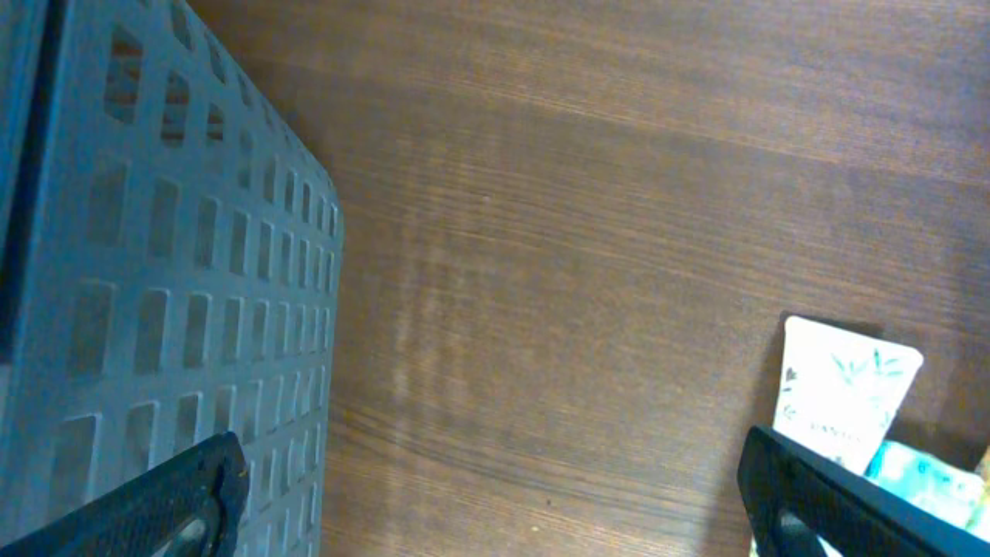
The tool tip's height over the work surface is 26.6 centimeters.
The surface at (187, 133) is 21.0 centimeters above the work surface.
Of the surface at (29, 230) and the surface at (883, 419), the surface at (883, 419) is lower.
